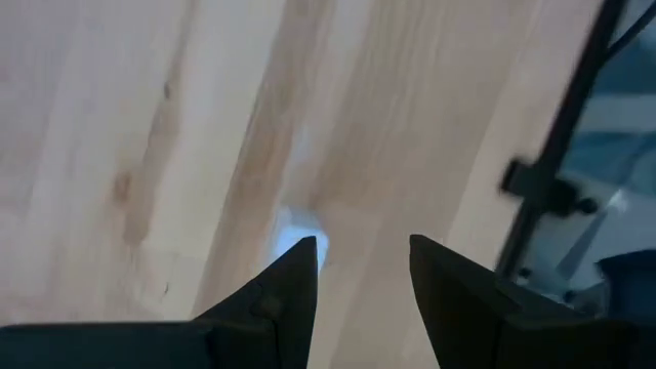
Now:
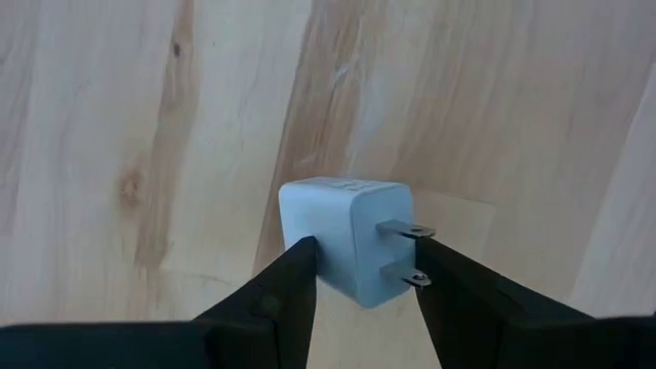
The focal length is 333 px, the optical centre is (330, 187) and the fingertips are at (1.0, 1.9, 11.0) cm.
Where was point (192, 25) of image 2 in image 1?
[180, 77]
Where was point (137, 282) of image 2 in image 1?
[122, 256]
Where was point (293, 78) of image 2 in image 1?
[248, 120]
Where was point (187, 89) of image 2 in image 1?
[172, 121]
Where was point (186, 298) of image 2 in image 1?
[159, 269]
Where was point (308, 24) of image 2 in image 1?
[261, 85]
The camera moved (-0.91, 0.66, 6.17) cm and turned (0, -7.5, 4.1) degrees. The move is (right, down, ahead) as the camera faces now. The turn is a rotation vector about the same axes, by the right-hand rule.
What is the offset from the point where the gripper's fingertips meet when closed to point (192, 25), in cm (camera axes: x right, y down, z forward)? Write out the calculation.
Match in image 1: (180, 77)
Lens distortion: small
With the camera's turn undone = (180, 77) rotated by (0, 7.5, -4.1) degrees = (223, 91)
Shift in y = 91 - 25 = 66 px
Pixels from centre = 91 - 187 = -96 px
Depth = (focal length * move down - pixels from centre * move ahead) / shift = (333 * 0.66 - (-96) * 6.17) / 66 = (219.78 - (-592.32)) / 66 = 812.1 / 66 = 12.3 cm
Right of the camera ≈ -5.2 cm
Down from the camera ≈ -6.1 cm
Offset = (right, down, depth) - fingertips = (-5.2, -6.1, 12.3) - (1.0, 1.9, 11.0) = (-6.2, -8.0, 1.3) cm
Between the fingers? no
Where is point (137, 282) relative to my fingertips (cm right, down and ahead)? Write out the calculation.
Match in image 1: (122, 256)
Lens distortion: small
With the camera's turn undone = (122, 256) rotated by (0, 7.5, -4.1) degrees = (183, 264)
Shift in x = 183 - 137 = 46 px
Pixels from centre = 183 - 330 = -147 px
Depth = (focal length * move right - pixels from centre * move ahead) / shift = (333 * (-0.91) - (-147) * 6.17) / 46 = (-303.03 - (-906.99)) / 46 = 603.96 / 46 = 13.1 cm
Right of the camera = (x - centre x) * depth / focal length = (137 - 330) * 13.1 / 333 = -7.6 cm
Down from the camera = (y - centre y) * depth / focal length = (282 - 187) * 13.1 / 333 = 3.7 cm
Offset = (right, down, depth) - fingertips = (-7.6, 3.7, 13.1) - (1.0, 1.9, 11.0) = (-8.6, 1.8, 2.1) cm
Between the fingers? no
